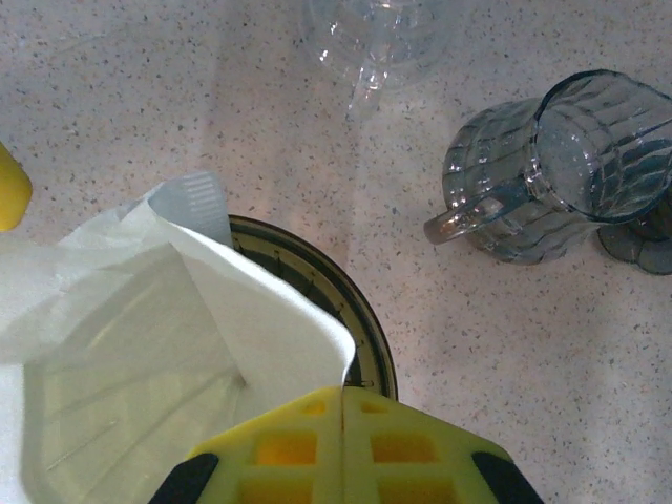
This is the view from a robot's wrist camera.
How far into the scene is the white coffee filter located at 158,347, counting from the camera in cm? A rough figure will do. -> I'd estimate 13 centimeters.
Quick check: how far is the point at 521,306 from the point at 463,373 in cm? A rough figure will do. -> My estimate is 6 centimeters.
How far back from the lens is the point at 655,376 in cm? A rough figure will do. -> About 29 centimeters.
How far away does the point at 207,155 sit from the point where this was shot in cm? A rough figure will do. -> The depth is 28 centimeters.
